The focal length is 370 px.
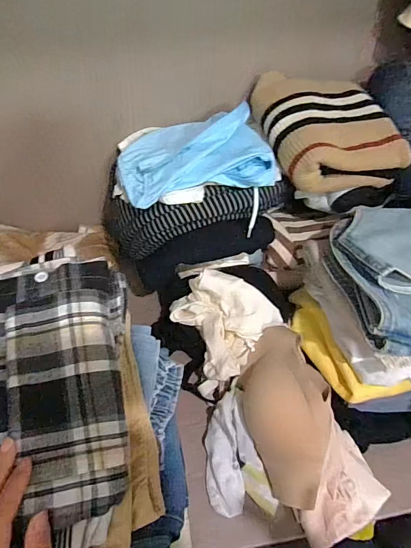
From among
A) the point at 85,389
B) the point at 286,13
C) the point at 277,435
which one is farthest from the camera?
the point at 286,13

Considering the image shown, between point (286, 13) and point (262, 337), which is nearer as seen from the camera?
point (262, 337)

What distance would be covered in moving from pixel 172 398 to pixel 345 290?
0.797ft

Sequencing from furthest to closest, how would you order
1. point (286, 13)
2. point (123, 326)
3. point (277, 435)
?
point (286, 13)
point (277, 435)
point (123, 326)

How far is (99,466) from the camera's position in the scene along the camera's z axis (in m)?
0.291

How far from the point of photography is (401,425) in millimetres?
524

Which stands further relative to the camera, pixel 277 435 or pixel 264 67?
pixel 264 67

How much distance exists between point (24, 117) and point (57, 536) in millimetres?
565

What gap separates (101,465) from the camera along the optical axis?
0.960 ft

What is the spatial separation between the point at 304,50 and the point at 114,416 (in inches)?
24.04

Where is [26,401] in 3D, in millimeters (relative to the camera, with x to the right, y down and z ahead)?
(-155, 110, 312)

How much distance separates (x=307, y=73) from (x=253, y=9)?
0.133m

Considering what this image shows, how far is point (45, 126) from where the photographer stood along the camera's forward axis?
592 mm

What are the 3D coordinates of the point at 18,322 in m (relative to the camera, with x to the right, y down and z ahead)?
(-0.176, 0.046, 0.337)

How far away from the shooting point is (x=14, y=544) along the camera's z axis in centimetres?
25.2

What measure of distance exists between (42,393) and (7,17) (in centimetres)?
48.6

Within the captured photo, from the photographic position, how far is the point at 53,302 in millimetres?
345

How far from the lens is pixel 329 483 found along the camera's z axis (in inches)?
18.04

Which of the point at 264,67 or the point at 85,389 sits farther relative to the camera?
the point at 264,67

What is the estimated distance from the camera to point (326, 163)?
502 mm

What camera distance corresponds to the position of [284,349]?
1.605ft

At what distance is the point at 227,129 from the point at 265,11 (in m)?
0.203

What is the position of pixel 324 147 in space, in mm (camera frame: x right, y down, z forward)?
(148, -159, 487)
